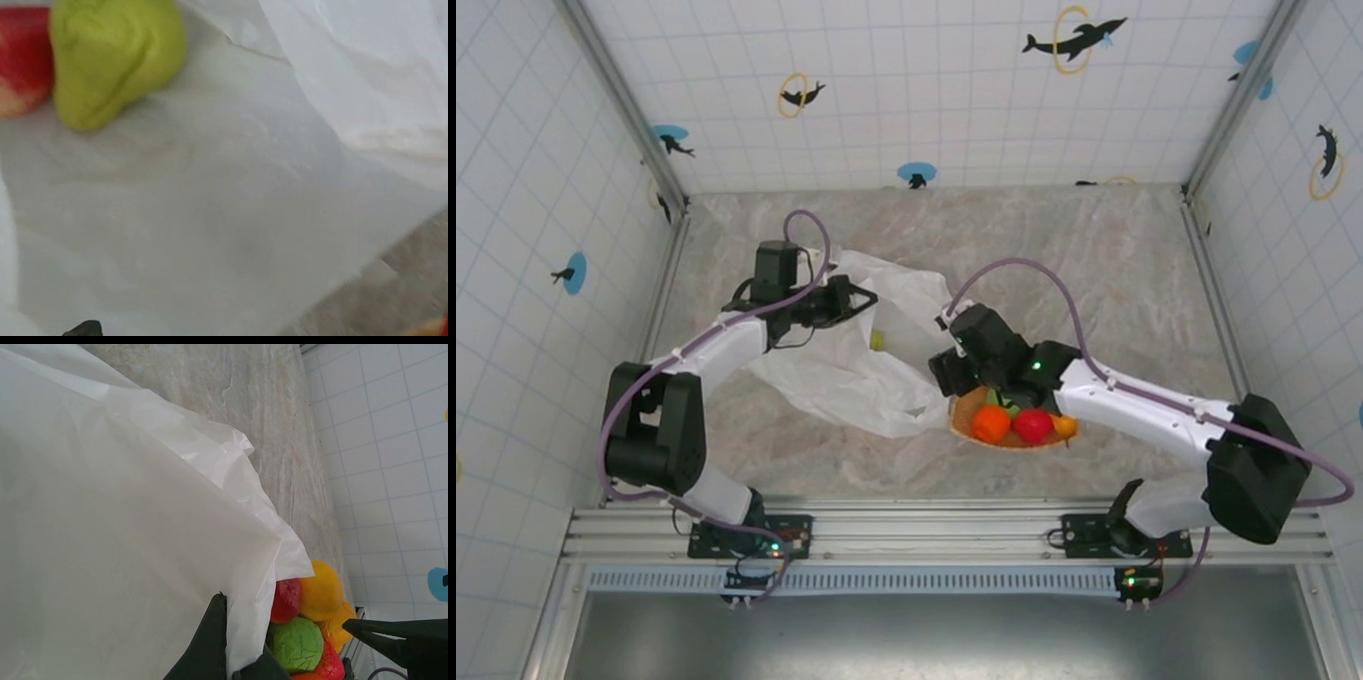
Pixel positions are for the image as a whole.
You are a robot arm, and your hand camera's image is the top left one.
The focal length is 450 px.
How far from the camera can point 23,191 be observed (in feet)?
0.879

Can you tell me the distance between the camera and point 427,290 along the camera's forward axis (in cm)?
21.2

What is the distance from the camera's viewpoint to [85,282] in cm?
24.3

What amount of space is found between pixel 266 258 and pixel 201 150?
7.2 cm

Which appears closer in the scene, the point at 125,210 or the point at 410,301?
the point at 410,301

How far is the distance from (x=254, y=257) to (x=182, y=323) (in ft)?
0.164

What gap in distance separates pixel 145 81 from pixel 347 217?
0.426ft

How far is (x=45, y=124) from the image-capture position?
0.280m

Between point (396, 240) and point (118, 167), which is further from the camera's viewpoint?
point (118, 167)

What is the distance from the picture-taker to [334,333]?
0.213m

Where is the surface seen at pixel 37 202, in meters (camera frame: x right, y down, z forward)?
(-0.105, 0.020, 0.264)

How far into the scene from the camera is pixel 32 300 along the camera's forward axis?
0.803ft

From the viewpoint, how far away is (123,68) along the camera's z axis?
0.768 feet

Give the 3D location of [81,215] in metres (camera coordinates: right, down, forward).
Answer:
(-0.078, 0.027, 0.257)

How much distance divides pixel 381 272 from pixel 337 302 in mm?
28

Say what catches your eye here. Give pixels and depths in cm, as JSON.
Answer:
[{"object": "red-and-peach fruit", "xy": [7, 59], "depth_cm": 25.1}, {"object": "green pear-shaped fruit", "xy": [114, 44], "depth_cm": 22.6}]

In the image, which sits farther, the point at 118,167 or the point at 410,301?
the point at 118,167

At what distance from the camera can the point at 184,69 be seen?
0.277 metres
